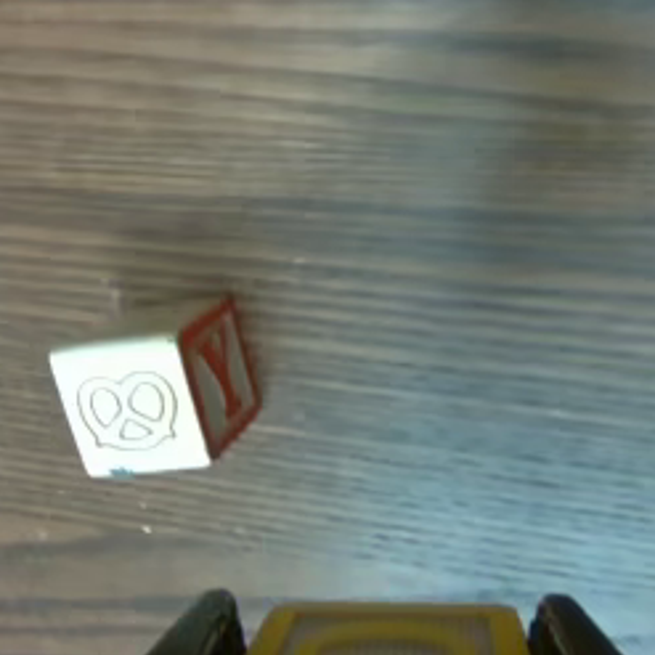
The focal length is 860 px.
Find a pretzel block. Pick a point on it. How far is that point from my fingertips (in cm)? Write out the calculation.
Where the fingertips would meet: pixel (380, 644), depth ≈ 9.5 cm
Pretzel block: pixel (157, 385), depth ≈ 17.3 cm
Ahead = object depth − fingertip depth = 17.3 − 9.5 = 7.8 cm
Right of the fingertips ≈ -4.5 cm
Down from the fingertips ≈ -2.3 cm
Distance = √(ahead² + right² + down²) = √(7.8² + (-4.5)² + (-2.3)²) = 9.3 cm
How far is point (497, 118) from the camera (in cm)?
17.1
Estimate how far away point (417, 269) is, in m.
0.18
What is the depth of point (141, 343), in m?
0.17
